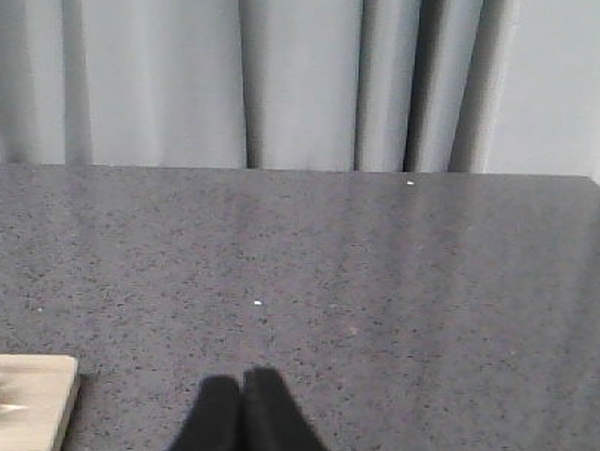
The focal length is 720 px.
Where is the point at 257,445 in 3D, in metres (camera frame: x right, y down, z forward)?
(-0.005, 0.027, 0.090)

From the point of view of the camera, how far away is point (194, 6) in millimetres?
653

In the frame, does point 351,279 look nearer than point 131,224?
Yes

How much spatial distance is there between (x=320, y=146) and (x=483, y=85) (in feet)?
0.557

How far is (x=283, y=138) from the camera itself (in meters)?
0.734

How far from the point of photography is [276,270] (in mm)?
561

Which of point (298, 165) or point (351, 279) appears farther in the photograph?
point (298, 165)

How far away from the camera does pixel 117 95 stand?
71.1 cm

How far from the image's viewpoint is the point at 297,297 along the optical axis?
529 millimetres

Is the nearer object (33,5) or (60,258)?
(60,258)

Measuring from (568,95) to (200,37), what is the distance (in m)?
0.358

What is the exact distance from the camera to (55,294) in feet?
1.671

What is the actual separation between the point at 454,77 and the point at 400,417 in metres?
0.397

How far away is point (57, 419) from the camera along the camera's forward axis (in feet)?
1.234

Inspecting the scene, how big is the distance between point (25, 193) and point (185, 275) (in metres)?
0.207

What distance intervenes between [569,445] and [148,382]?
243 millimetres

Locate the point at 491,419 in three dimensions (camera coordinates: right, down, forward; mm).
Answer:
(110, 112, 431)

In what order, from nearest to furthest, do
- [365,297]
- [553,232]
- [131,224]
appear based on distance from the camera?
1. [365,297]
2. [131,224]
3. [553,232]

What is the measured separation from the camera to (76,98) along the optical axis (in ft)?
2.353

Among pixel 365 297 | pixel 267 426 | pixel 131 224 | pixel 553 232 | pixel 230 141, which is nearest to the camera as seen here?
pixel 267 426

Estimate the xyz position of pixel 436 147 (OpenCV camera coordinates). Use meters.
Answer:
(0.138, -0.079, 0.752)

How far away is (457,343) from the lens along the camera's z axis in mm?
496

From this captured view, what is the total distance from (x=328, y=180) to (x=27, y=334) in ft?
1.133
